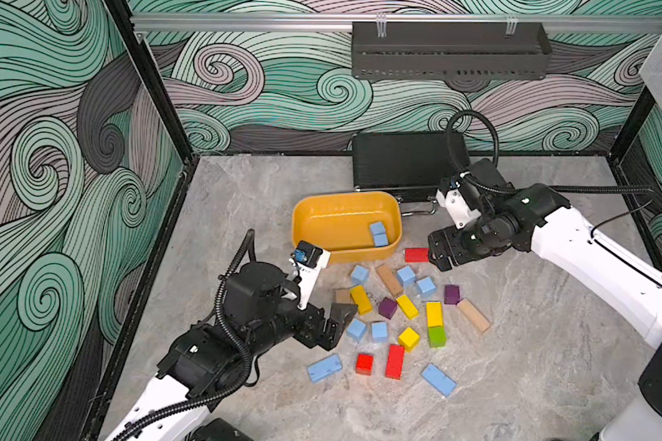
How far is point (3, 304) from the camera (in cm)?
68.1
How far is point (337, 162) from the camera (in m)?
1.23
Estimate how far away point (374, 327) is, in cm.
89.0
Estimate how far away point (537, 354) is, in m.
0.89
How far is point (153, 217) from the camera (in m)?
1.11
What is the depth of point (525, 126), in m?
1.22
